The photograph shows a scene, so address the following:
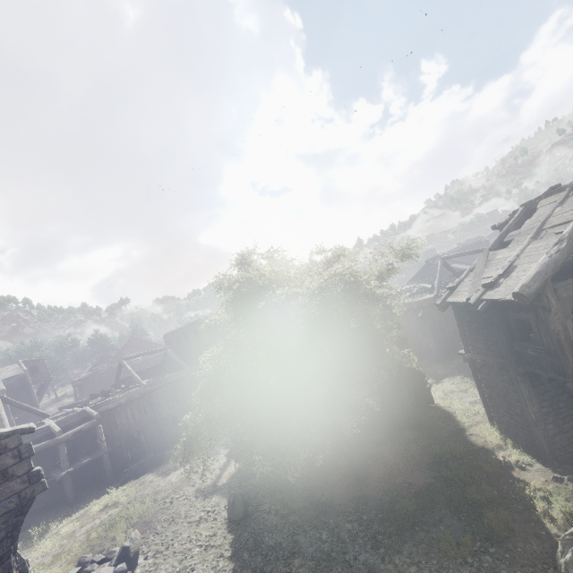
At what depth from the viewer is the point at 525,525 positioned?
344 inches

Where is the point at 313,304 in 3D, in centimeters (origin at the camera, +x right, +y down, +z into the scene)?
(85, 57, 888)

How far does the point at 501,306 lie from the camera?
11.1 metres

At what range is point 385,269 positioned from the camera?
12.7m

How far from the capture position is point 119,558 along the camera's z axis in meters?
11.2

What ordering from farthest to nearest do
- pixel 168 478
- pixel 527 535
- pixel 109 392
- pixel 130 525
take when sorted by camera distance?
pixel 109 392, pixel 168 478, pixel 130 525, pixel 527 535

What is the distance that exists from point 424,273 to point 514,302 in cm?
3676

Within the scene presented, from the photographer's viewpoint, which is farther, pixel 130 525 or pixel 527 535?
pixel 130 525

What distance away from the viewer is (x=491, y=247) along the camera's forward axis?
13.7m

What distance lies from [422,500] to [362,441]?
5.54 metres

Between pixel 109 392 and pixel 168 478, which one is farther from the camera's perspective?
pixel 109 392

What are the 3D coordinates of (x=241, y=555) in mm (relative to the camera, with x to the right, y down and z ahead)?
(-1671, 9941, 10586)

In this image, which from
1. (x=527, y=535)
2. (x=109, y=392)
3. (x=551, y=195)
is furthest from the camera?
(x=109, y=392)

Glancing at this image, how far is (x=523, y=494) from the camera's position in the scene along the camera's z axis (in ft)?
31.5

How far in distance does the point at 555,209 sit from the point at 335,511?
14901 mm

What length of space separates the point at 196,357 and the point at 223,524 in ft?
75.4

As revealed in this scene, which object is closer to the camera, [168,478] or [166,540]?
[166,540]

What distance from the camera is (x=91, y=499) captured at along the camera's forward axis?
62.7ft

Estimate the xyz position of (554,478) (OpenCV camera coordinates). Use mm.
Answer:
(9286, 6651, 9922)

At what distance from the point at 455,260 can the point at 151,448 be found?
153 feet

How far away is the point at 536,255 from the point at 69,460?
30660mm

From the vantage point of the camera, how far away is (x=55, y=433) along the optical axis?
19.6 m

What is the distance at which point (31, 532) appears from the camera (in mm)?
15477
